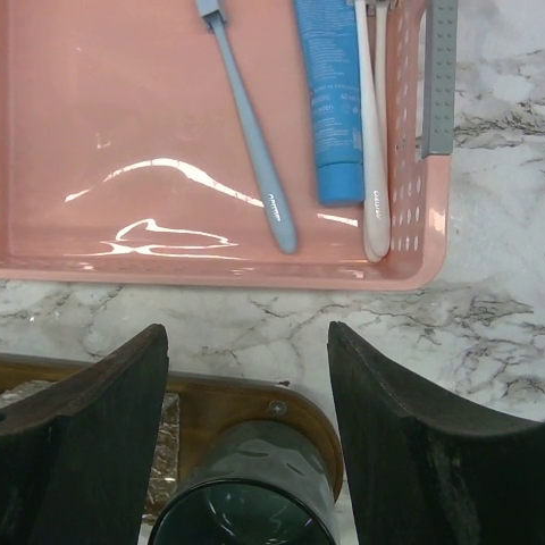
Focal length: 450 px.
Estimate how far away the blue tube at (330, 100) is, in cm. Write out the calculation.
Actual span ~ 2.9 cm
Opposite edges: (311, 103), (360, 98)
Span in the image = sqrt((360 - 311)**2 + (103 - 98)**2) = 49 px
Depth = focal length * actual span / span in the image = 450 * 2.9 / 49 = 26.6 cm
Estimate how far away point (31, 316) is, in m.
0.325
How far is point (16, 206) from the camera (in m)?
0.318
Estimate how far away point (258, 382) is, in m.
0.309
